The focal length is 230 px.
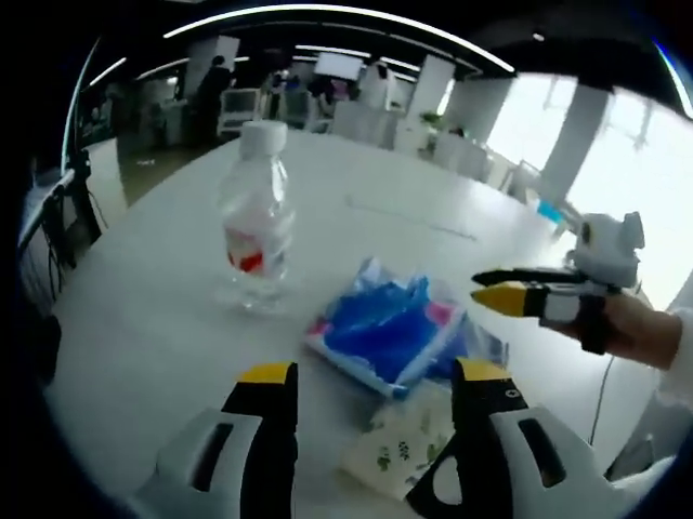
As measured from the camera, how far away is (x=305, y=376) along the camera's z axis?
0.184m

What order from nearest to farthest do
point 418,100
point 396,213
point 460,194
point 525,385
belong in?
point 525,385, point 396,213, point 460,194, point 418,100

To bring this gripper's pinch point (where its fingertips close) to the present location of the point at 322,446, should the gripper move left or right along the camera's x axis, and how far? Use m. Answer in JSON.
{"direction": "left", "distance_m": 0.035}

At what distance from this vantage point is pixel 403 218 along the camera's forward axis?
0.448 m

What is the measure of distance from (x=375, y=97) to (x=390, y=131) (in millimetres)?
1088

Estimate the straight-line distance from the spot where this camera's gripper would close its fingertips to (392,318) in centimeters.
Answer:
6.0

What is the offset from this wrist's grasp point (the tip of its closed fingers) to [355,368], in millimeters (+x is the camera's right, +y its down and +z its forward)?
(-6, 18, 18)

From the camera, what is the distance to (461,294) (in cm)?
32.5

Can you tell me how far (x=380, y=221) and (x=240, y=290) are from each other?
0.272 metres

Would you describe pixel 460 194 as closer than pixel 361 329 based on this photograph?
No

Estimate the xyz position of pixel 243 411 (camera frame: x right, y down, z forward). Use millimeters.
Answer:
(-46, 54, 63)

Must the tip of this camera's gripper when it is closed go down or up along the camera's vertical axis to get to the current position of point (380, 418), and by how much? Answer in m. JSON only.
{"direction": "down", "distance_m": 0.054}

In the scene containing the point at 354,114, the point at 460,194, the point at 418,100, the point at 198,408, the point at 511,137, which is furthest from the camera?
the point at 418,100

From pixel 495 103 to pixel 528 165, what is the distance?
10.365ft

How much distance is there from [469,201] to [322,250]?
1.865 ft

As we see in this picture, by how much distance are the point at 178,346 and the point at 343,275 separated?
0.216m

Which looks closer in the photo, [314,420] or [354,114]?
[314,420]

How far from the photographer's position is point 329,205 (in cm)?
41.0

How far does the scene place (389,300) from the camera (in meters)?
0.201

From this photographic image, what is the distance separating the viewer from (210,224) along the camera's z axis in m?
0.290

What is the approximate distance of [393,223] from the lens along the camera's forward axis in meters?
0.423

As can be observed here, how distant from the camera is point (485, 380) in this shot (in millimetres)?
82

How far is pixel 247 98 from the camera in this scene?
172.5 centimetres

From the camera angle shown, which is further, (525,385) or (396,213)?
(396,213)

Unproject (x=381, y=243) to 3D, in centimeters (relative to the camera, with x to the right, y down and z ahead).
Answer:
(2.1, -3.5, 36.4)

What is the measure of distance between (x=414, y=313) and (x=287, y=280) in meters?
0.150

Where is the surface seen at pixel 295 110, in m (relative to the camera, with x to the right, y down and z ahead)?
(-0.816, -1.727, 2.046)
